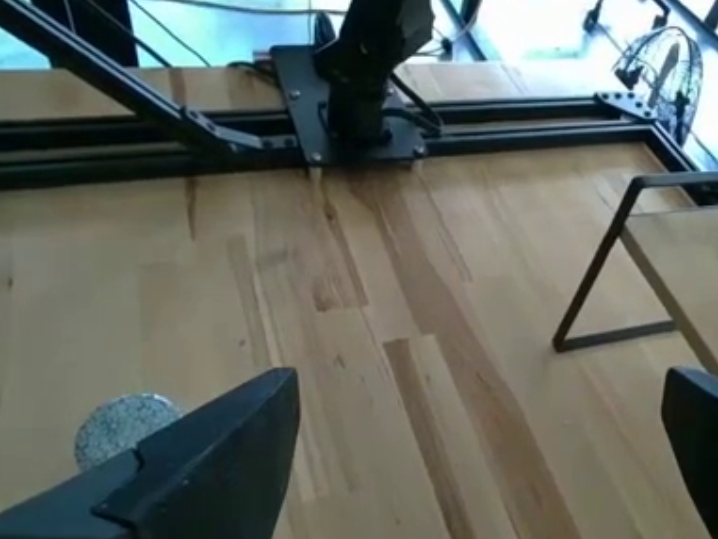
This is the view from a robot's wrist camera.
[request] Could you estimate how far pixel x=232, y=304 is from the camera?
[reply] Approx. 503 mm.
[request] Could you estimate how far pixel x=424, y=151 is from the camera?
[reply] Approx. 624 mm.
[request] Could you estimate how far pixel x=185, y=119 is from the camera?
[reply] Approx. 556 mm.
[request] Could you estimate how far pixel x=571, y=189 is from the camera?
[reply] Approx. 646 mm.
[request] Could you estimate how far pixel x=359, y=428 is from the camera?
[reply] Approx. 439 mm.
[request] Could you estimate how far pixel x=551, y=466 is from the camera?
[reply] Approx. 428 mm.
